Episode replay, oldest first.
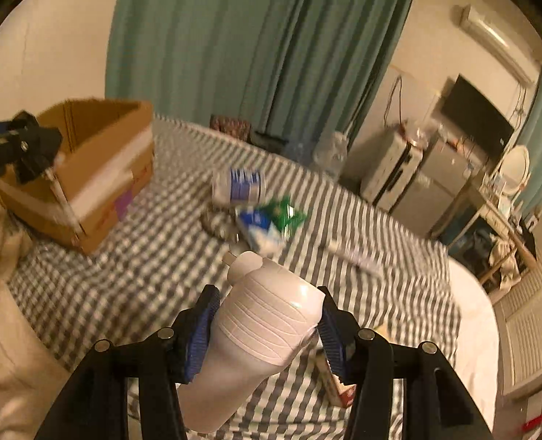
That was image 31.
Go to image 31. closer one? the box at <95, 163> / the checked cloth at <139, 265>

the box

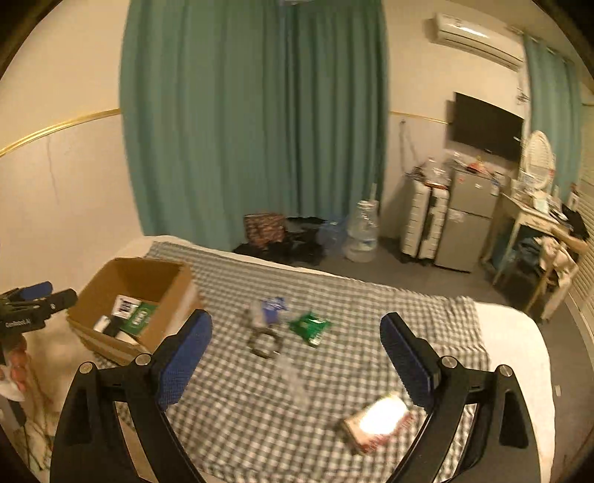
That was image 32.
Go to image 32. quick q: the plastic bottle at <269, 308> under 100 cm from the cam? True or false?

true

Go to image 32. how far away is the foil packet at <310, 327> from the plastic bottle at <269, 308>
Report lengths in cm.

9.3 cm

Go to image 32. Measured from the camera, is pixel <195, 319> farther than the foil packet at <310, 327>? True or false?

false

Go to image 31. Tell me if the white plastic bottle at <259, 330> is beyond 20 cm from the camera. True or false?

false

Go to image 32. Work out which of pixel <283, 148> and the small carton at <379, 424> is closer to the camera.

the small carton at <379, 424>

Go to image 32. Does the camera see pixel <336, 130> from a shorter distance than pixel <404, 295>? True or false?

false

